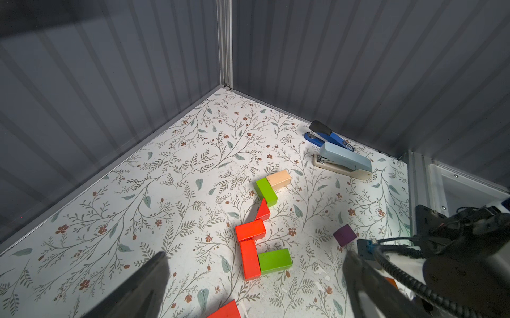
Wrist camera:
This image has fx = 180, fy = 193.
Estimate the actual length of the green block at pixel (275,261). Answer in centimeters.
6.0
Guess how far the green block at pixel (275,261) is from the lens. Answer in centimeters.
33.2
